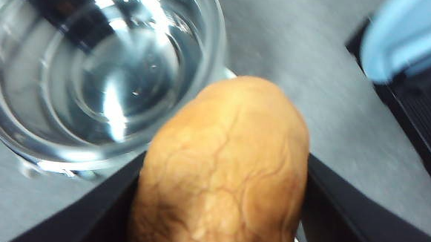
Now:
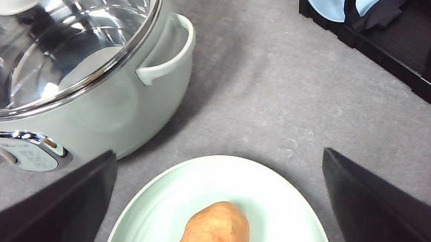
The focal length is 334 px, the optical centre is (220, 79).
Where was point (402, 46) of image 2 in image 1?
out of view
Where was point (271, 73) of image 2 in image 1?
[301, 110]
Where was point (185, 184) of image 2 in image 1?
hidden
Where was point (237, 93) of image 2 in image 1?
hidden
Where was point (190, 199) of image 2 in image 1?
hidden
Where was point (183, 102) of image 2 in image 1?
hidden
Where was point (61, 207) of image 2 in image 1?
on the gripper
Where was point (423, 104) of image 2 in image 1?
[430, 181]
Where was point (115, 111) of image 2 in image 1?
hidden
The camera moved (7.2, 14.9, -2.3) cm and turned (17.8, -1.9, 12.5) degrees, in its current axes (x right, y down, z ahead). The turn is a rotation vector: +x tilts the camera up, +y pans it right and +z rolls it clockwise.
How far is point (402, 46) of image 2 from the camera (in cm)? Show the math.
Same point in image 1: out of view, so can't triangulate
Estimated depth ≈ 39.8 cm
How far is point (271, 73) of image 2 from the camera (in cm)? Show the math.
Same point in image 1: (301, 110)
Lens distortion: small
Without the rotation = (301, 110) rotated by (-17.8, 1.9, -12.5) degrees = (336, 199)
Parallax in y = 199 - 73 = 126 px
Pixels from centre = 199 - 79 = 120 px
Depth = (focal length * move down - pixels from centre * move ahead) / parallax = (334 * 14.9 - 120 * (-2.3)) / 126 = (4976.6 - (-276)) / 126 = 5252.6 / 126 = 41.7 cm
